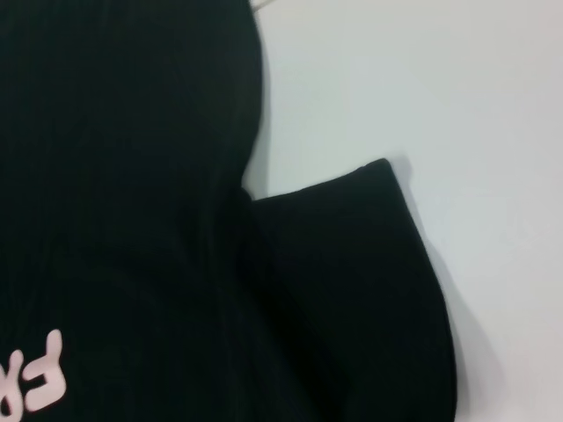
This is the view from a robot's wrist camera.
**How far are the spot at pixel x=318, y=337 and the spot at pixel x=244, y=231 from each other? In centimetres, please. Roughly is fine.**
8

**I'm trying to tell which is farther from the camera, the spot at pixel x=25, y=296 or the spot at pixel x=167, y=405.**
spot at pixel x=25, y=296

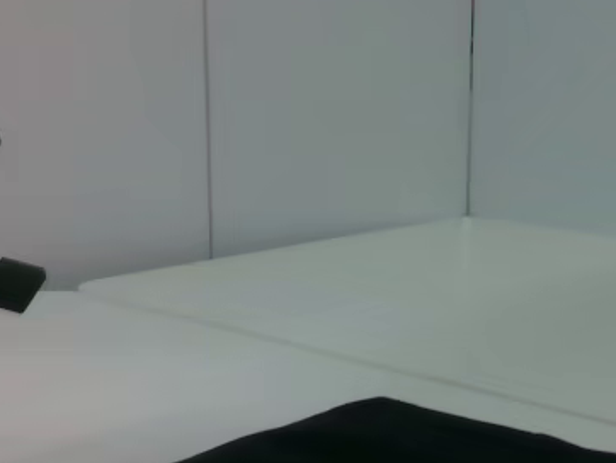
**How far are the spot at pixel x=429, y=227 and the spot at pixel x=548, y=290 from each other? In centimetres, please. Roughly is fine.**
37

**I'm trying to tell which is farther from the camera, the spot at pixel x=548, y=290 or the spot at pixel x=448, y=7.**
spot at pixel x=448, y=7

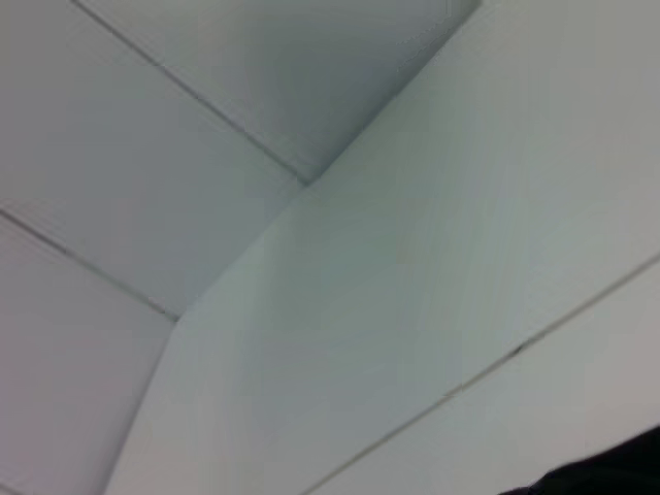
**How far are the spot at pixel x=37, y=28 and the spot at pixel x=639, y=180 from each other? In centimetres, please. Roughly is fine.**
82

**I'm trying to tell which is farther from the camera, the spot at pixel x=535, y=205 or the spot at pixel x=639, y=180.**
spot at pixel x=535, y=205

